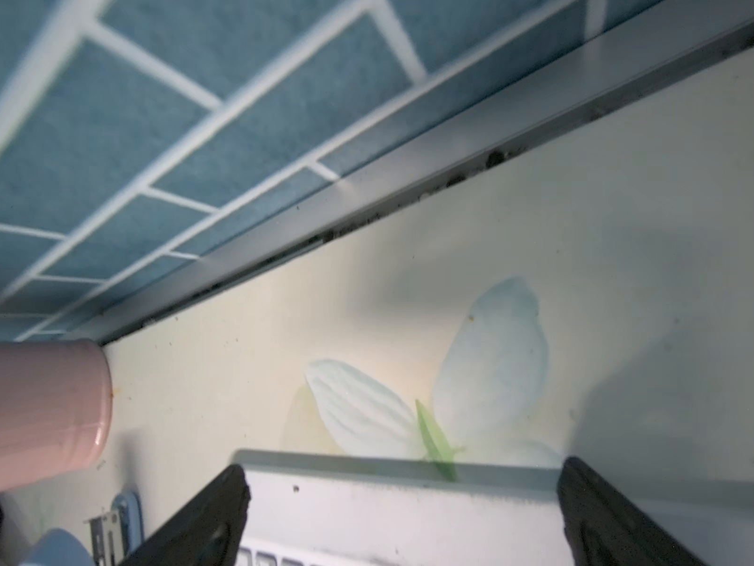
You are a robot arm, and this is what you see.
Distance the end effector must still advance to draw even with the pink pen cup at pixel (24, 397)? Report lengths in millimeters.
83 millimeters along the approach axis.
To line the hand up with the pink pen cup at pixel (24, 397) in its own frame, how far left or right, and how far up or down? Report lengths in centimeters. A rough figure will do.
The gripper should go 23 centimeters left and 5 centimeters down.
